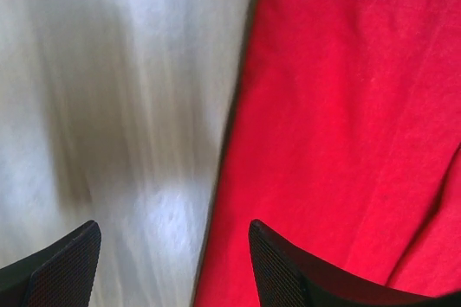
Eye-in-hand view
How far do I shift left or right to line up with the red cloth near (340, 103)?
Right: 8.3 cm.
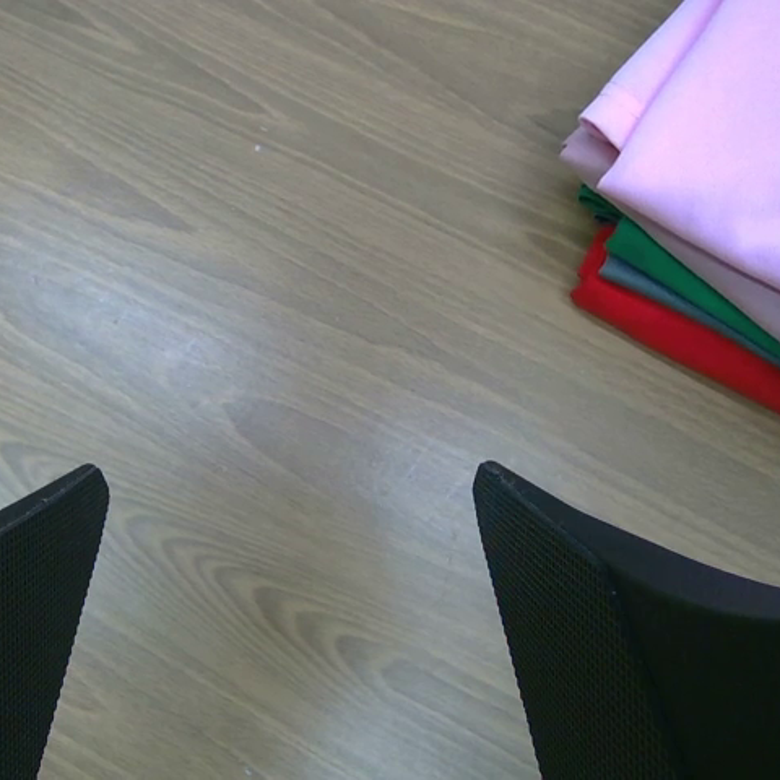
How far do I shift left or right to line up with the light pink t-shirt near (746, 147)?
Right: 16.0 cm.
